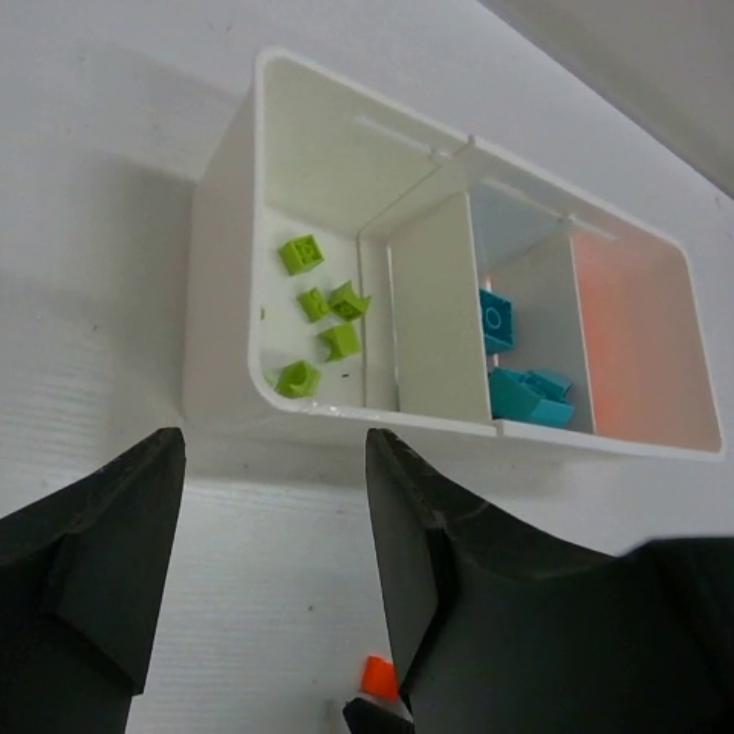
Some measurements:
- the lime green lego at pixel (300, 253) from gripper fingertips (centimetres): 18
